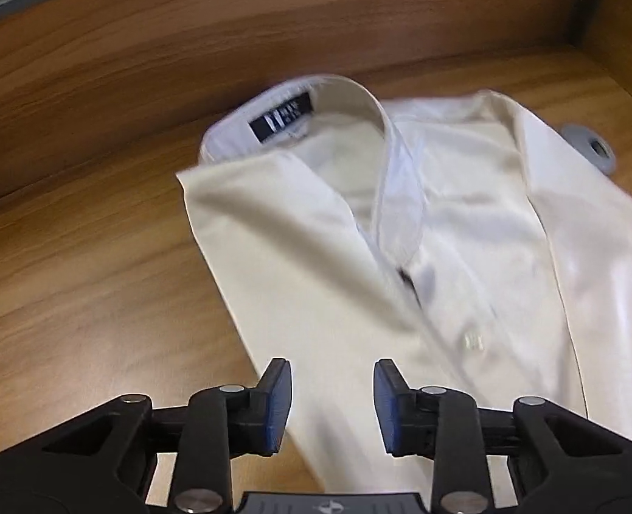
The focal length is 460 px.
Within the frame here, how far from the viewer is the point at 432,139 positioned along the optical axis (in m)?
0.322

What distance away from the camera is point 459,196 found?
0.296 metres

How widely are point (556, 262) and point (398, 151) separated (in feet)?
0.429

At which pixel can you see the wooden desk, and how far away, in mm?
[42, 290], 241 mm

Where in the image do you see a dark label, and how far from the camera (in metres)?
(282, 121), 0.310 metres

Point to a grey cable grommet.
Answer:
[592,145]

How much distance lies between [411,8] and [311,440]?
0.333 metres

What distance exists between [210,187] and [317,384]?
0.127 metres

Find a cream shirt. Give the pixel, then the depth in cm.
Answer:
[467, 265], 26.8 cm

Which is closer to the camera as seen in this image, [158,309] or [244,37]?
[158,309]

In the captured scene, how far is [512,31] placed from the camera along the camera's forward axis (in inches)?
16.35

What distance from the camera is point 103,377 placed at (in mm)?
215

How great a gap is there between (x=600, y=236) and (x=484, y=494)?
0.975 feet

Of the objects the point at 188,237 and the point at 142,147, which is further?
the point at 142,147

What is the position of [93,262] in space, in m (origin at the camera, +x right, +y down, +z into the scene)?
(-0.136, 0.003, 0.254)

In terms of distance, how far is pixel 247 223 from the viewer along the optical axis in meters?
0.260

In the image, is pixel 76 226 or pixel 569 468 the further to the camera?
pixel 76 226

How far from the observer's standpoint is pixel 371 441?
210mm

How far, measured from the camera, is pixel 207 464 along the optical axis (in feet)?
0.233

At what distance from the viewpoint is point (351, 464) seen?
20.4cm

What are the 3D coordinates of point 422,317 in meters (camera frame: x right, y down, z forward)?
(0.058, 0.033, 0.241)
